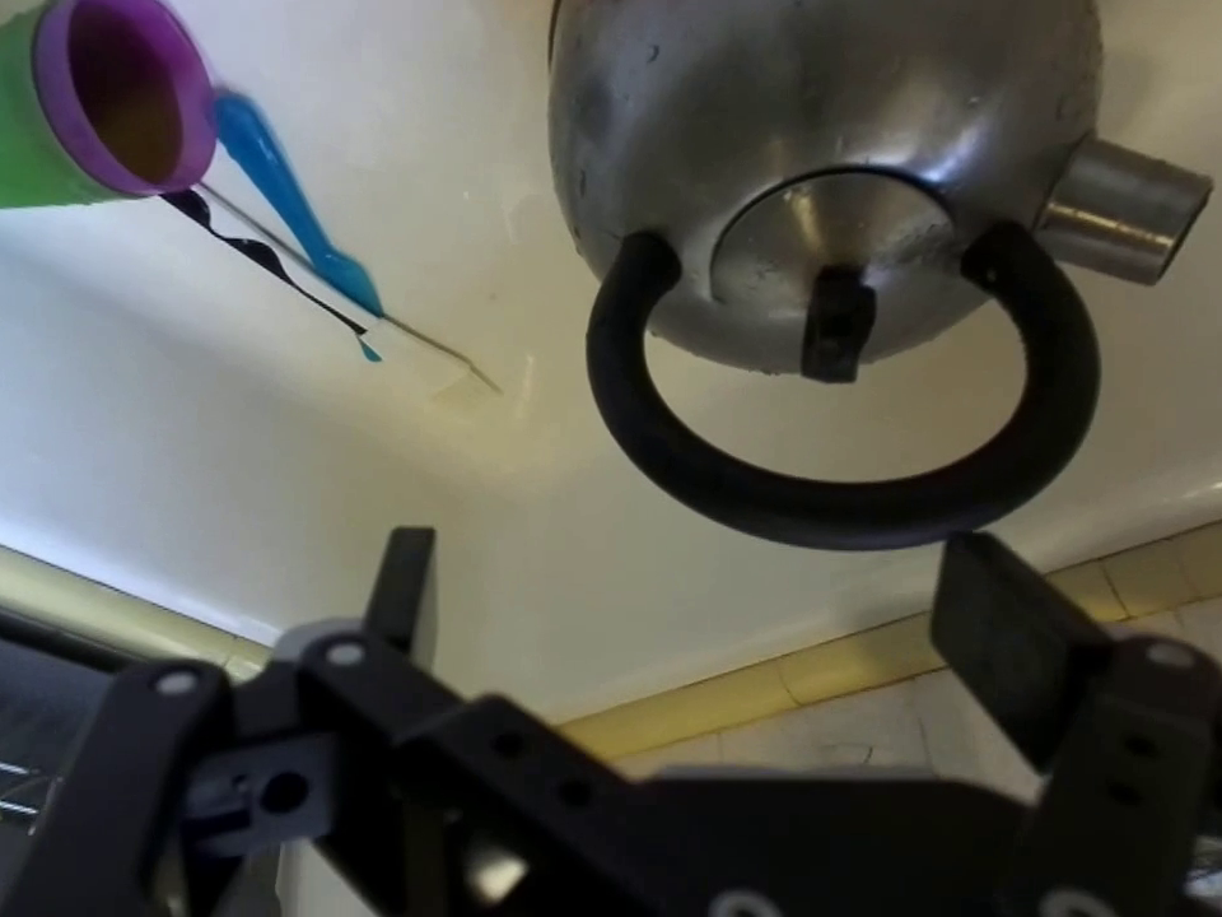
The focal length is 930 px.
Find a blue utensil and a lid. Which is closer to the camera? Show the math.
Blue utensil: at (280, 180), depth ≈ 43.5 cm
Lid: at (810, 229), depth ≈ 27.6 cm
Comparison: 27.6 < 43.5
Answer: lid
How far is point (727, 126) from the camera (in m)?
0.272
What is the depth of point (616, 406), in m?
0.272
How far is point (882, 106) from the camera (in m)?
0.259
